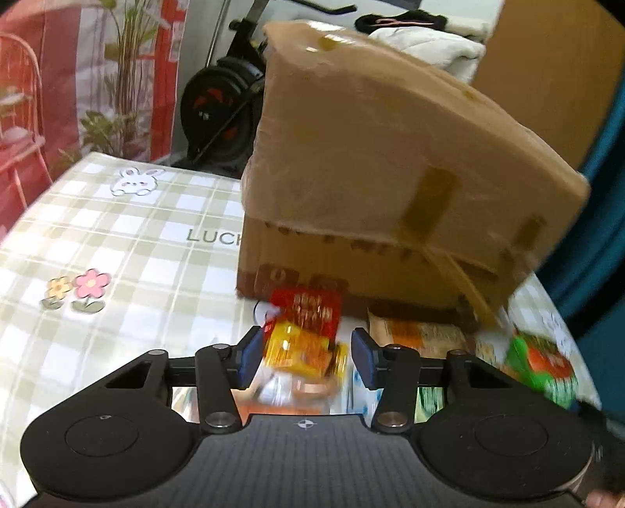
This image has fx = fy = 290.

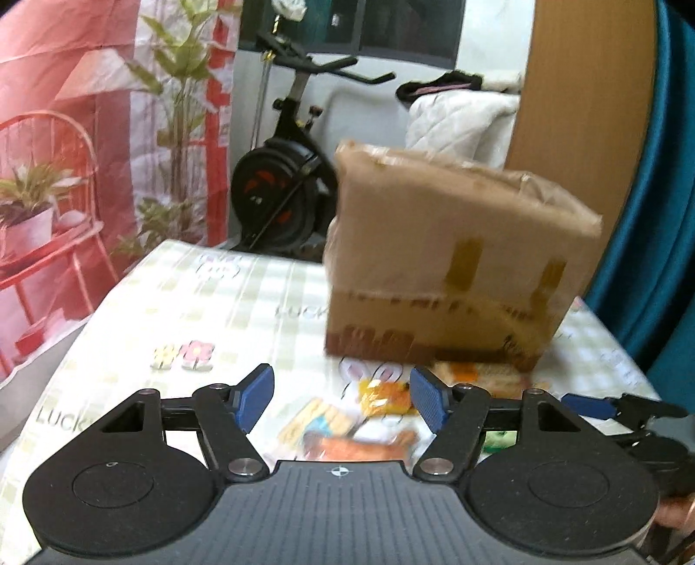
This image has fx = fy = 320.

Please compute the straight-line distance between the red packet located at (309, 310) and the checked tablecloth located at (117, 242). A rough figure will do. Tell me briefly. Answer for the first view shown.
approx 0.23 m
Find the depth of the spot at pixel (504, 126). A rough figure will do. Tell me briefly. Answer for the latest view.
The camera is 0.76 m from the spot at pixel (504, 126).
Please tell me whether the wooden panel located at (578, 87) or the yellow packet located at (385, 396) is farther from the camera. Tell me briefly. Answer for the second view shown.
It would be the wooden panel.
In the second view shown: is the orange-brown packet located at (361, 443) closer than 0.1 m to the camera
No
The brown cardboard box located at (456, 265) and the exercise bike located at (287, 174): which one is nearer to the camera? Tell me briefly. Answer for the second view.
The closer one is the brown cardboard box.
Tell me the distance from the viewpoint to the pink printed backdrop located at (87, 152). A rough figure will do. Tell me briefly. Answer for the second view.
That's 0.58 m.
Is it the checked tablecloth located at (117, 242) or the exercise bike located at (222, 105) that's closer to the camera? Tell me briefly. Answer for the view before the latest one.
Pretty sure it's the checked tablecloth.
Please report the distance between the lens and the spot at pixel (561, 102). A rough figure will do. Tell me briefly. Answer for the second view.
Approximately 0.51 m.
